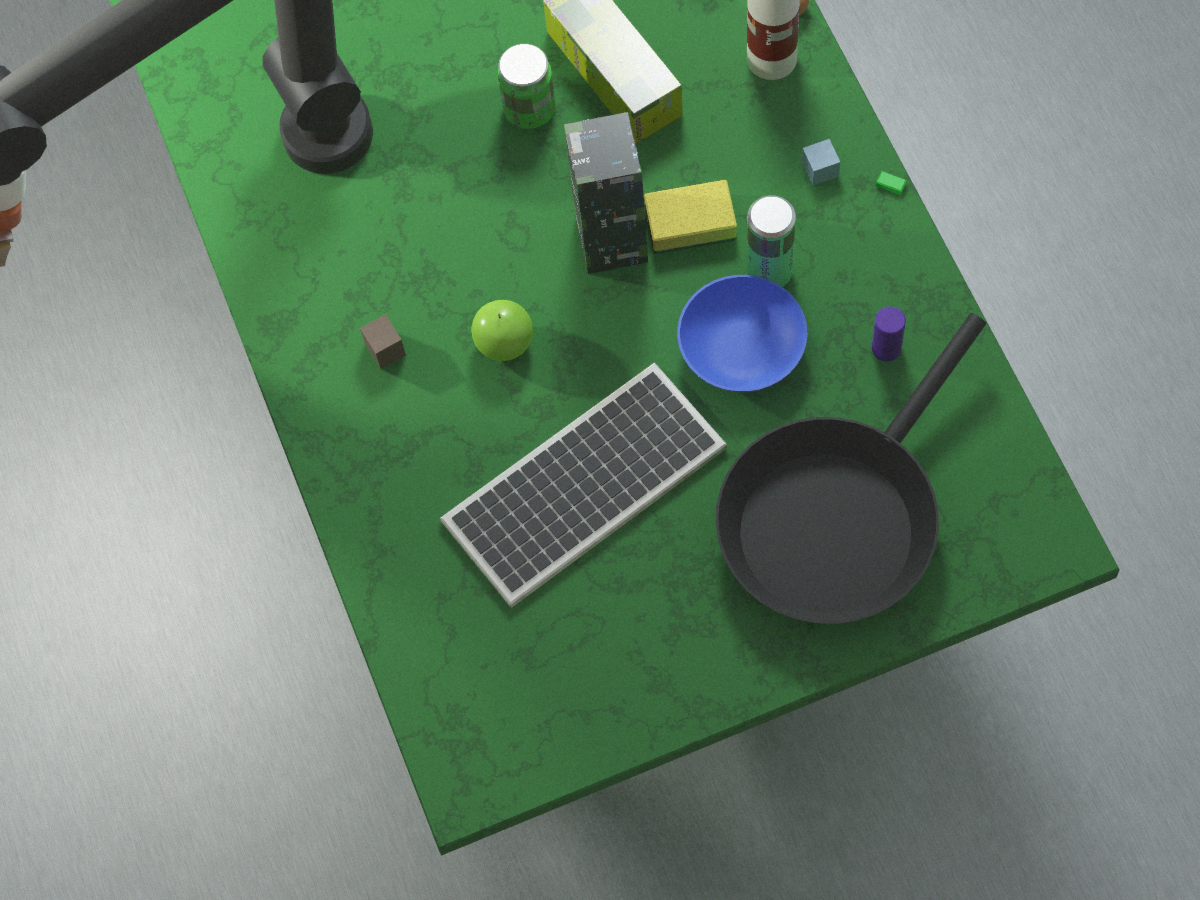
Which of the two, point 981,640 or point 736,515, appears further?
point 981,640

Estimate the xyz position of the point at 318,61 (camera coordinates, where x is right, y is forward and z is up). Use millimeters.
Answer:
(-313, 2656, 432)

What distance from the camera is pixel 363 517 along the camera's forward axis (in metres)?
2.651

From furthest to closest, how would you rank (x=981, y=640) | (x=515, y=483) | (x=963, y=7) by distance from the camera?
(x=963, y=7), (x=981, y=640), (x=515, y=483)

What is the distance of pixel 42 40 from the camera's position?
3.644m

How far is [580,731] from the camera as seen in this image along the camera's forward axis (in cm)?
254.0

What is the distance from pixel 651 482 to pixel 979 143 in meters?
1.103

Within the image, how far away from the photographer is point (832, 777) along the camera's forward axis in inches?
122.98

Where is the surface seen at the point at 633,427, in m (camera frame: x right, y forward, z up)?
(0.037, 2.659, 0.025)

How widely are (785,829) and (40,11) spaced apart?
1.698 metres

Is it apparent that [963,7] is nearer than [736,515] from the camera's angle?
No

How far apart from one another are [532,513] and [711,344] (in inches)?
11.36

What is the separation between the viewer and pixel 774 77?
284.4cm

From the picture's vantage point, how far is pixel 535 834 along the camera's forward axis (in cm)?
311.4

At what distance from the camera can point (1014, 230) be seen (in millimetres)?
3430

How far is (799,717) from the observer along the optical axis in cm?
315.8

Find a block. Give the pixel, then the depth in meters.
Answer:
(383, 341), 2.690 meters

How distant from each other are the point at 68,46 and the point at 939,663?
1.411 m
